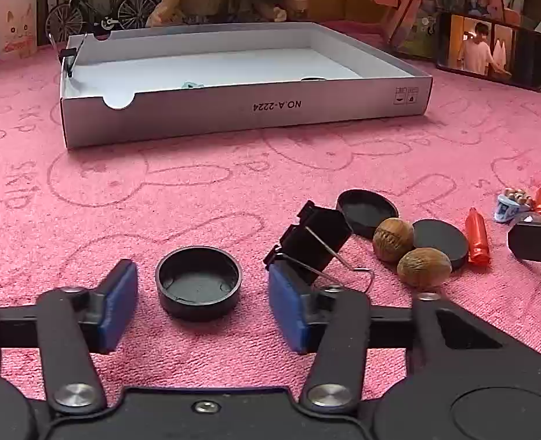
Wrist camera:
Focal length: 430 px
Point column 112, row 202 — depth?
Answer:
Roughly 22.0 centimeters
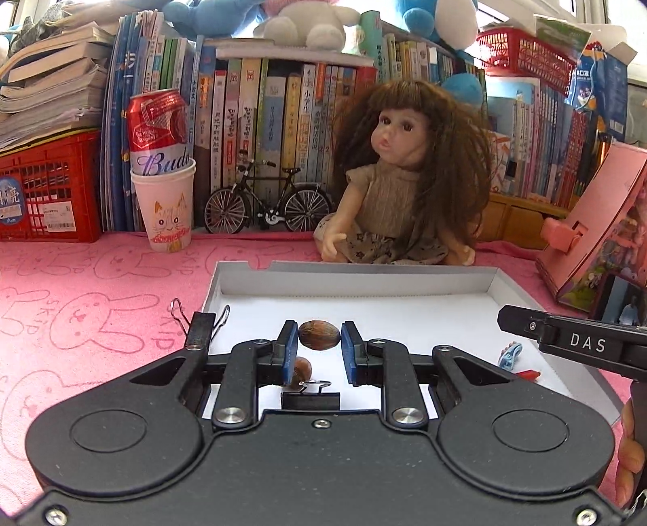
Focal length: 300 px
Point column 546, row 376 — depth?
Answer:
Roughly 20.0 centimeters
